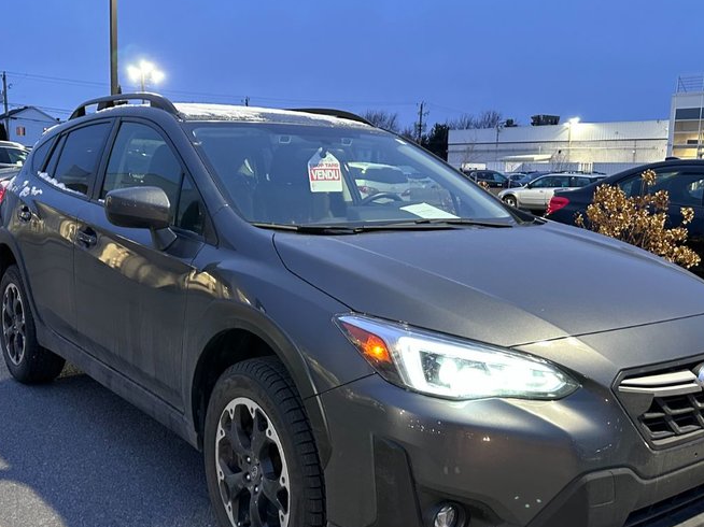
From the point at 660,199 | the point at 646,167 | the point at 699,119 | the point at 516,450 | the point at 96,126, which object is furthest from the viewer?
the point at 699,119

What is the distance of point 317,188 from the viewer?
364 cm

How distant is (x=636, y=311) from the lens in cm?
270

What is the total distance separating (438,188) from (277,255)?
4.71 feet

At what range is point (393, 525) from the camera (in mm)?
2350

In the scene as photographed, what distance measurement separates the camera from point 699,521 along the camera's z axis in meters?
2.53

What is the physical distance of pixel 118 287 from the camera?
3.78 meters

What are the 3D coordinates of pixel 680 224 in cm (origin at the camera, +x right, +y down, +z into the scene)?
(320, -38, 788)

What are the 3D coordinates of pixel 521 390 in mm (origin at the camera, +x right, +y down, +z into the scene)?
(497, 375, 2351)

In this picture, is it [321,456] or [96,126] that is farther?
[96,126]

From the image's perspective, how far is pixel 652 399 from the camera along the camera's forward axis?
7.99 ft

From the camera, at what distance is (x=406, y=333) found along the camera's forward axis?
2438 mm

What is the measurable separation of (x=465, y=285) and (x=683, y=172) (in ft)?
21.0

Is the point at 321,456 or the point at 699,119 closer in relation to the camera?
the point at 321,456

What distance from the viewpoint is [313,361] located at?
2547mm

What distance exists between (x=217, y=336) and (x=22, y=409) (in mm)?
2315

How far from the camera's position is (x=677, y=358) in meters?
2.54

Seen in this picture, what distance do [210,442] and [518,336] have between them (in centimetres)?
132

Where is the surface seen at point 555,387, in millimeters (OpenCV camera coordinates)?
(602, 368, 2369)

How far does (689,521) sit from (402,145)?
2.62 m

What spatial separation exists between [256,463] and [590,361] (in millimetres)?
1223

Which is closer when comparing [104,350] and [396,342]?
[396,342]

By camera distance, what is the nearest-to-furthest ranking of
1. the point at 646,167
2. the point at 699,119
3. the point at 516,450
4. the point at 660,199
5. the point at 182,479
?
the point at 516,450 → the point at 182,479 → the point at 660,199 → the point at 646,167 → the point at 699,119
